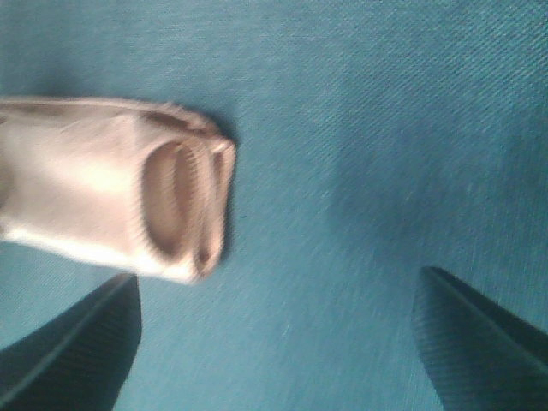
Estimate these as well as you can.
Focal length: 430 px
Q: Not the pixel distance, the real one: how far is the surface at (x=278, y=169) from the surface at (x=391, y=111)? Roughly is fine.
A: 57 millimetres
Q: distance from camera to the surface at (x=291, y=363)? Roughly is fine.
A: 207 millimetres
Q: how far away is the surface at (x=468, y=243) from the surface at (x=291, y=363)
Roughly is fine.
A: 100 millimetres
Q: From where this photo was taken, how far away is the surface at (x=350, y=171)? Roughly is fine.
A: 186 millimetres
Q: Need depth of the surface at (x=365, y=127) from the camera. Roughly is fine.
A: 183 millimetres
